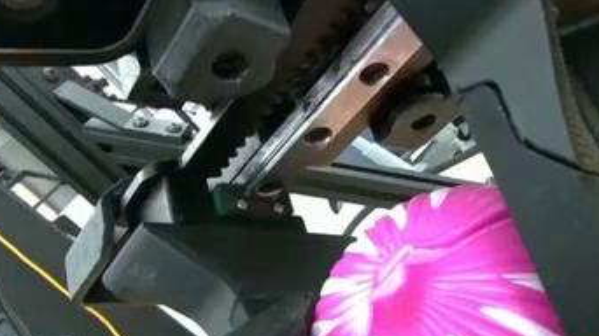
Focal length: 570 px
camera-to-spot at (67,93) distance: 14.0 inches
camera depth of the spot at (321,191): 13.6 inches
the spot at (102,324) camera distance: 87.7 inches
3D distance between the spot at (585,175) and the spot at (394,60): 2.2 inches
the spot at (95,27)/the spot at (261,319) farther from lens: The spot at (95,27)
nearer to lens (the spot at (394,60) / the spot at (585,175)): The spot at (585,175)
